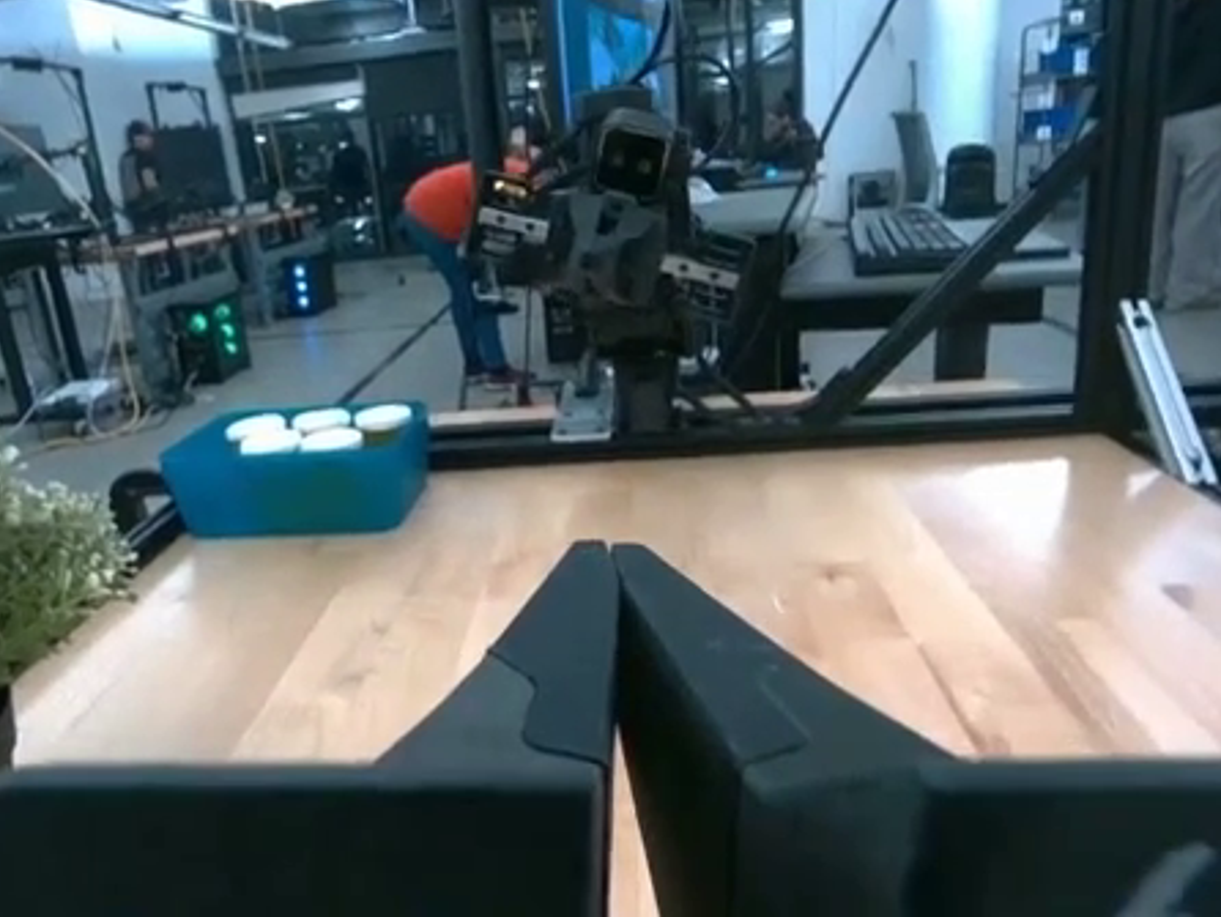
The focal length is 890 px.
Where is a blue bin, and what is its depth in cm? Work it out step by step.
Location: (316, 494)
Edges: (165, 476), (425, 467)
Size in the image = √((425 − 165)² + (476 − 467)²) = 260 px
Actual size ≈ 19.1 cm
Depth = focal length × actual size / size in the image = 890 × 19.1 / 260 = 65.4 cm
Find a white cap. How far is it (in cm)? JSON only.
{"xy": [335, 439], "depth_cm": 65.2}
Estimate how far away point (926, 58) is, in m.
3.759
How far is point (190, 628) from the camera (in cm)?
53.6
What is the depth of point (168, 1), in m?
4.225
